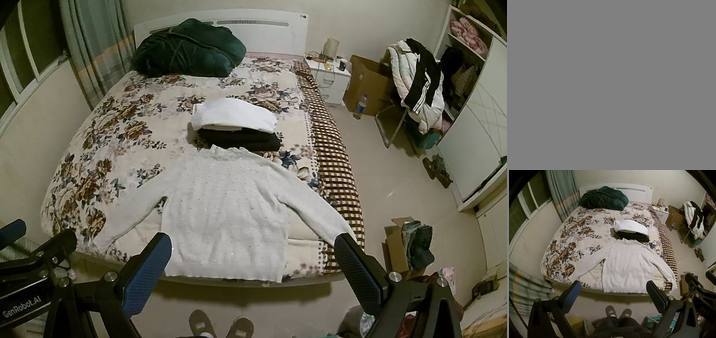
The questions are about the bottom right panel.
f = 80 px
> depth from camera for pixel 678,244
145.7 centimeters
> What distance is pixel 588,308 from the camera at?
91.0 centimeters
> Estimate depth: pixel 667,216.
144.7 centimeters
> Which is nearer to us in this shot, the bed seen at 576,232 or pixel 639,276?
pixel 639,276
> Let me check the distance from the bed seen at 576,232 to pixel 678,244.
216.5 centimeters
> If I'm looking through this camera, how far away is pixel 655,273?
66.1 centimeters
